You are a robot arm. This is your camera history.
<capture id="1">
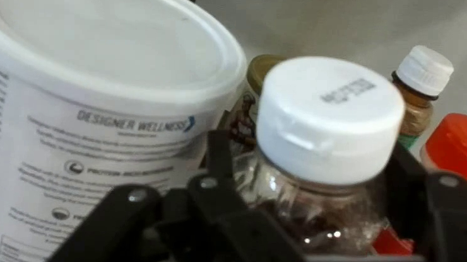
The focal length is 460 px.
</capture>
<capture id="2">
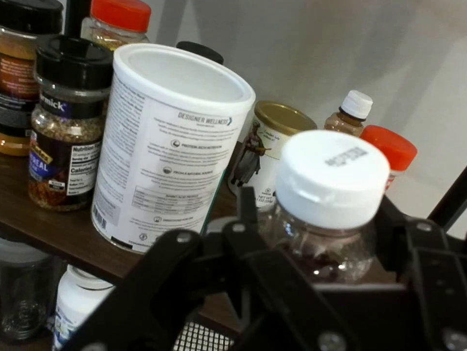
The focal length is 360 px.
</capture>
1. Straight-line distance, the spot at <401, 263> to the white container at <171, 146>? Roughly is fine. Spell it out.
One hundred fifty-nine millimetres.
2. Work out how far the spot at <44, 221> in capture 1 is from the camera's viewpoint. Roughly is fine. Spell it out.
One hundred sixty millimetres.
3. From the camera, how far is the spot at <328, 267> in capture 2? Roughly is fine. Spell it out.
One hundred forty millimetres.
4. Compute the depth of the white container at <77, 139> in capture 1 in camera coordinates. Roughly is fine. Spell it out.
One hundred forty-one millimetres.
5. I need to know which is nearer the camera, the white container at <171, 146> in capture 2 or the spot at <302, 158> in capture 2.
The spot at <302, 158> in capture 2.
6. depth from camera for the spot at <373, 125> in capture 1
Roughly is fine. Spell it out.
One hundred thirty-one millimetres.
